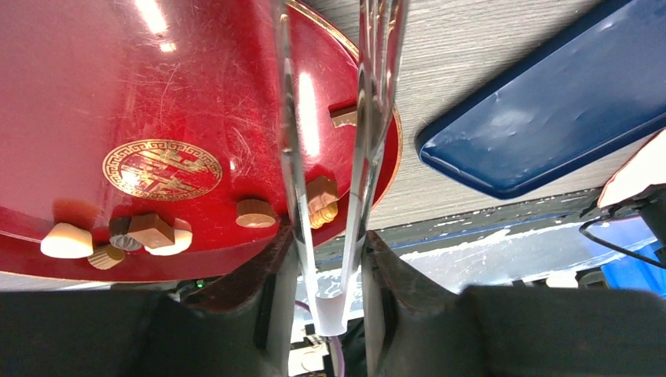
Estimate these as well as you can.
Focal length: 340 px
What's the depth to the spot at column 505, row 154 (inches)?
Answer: Its depth is about 11.4 inches.
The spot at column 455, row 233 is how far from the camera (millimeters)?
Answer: The camera is 454 millimeters from the spot at column 455, row 233.
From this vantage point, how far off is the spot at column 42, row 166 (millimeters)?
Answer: About 197 millimeters.
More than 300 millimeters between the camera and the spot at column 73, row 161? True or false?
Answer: false
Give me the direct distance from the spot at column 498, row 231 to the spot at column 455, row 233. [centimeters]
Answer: I'd say 6.7 centimeters.
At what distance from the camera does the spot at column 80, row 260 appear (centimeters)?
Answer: Around 29.1 centimeters.
